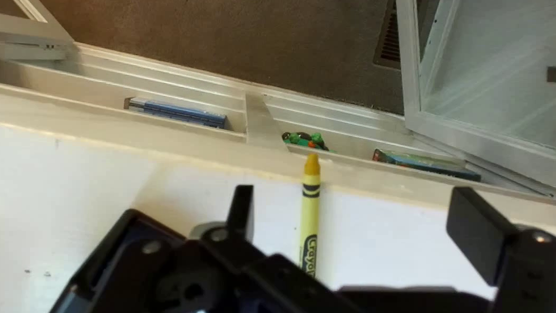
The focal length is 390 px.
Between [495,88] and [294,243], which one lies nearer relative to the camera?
[294,243]

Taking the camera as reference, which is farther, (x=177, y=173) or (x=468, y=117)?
(x=468, y=117)

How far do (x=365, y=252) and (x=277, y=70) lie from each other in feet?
3.516

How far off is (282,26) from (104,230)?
109.8 centimetres

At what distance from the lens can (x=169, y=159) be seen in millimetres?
185

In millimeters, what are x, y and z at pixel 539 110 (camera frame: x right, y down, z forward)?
(478, -85, 710)

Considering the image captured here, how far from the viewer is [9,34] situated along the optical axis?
0.784 meters

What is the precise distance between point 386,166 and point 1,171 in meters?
0.520

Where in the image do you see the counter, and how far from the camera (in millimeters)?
[69,190], 183 millimeters

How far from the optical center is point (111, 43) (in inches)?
45.77

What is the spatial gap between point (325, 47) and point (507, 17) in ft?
1.654

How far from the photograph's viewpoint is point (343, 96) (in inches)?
49.87

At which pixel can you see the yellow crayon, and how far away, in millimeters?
[309, 211], 190 millimeters

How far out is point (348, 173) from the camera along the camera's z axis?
226 millimetres

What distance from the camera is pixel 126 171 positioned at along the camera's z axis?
0.183 metres

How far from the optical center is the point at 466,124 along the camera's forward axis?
3.075 feet

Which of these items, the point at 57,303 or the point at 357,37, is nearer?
the point at 57,303

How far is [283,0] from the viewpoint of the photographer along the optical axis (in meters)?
1.172

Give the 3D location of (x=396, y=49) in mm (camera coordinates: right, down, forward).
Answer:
(377, -341, 1238)
